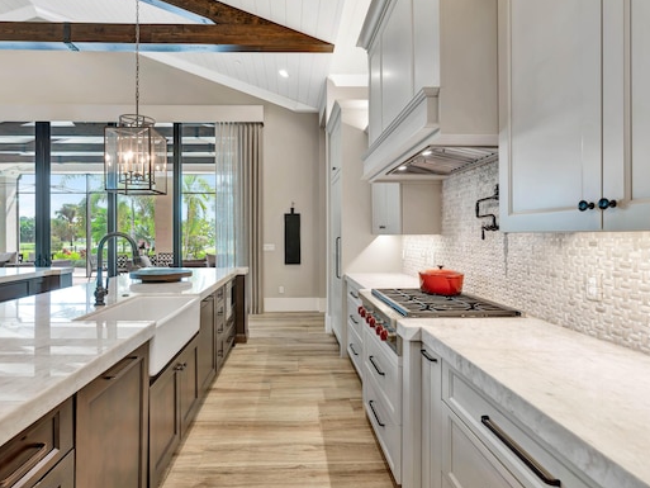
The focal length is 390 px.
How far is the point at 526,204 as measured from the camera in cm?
141

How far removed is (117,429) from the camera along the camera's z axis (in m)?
1.41

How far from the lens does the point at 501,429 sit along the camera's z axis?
107 cm

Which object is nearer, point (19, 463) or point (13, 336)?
point (19, 463)

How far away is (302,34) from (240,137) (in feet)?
7.93

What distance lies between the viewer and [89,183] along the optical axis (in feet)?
21.1

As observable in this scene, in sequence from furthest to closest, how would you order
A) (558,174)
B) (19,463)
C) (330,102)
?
1. (330,102)
2. (558,174)
3. (19,463)

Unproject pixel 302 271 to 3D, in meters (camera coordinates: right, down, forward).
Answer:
(-0.40, 0.47, 6.66)

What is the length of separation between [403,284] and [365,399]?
0.85 meters

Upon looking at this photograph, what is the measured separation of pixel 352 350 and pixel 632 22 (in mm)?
2926

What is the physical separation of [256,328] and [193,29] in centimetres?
387

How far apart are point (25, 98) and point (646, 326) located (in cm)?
829

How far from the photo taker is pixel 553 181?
1255mm

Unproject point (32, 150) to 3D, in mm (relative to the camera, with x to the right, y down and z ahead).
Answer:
(-4855, -1555, 6283)

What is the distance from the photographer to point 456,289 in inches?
91.3

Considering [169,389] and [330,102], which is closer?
[169,389]

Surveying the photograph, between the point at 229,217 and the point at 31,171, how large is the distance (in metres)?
3.38

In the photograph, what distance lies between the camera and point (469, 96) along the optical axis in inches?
62.8

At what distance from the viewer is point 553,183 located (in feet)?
4.12

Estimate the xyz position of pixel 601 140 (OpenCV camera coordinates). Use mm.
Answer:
(713, -270, 1042)

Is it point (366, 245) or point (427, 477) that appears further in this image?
point (366, 245)

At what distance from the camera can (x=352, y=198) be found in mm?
3996

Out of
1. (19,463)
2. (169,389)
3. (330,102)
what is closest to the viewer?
(19,463)
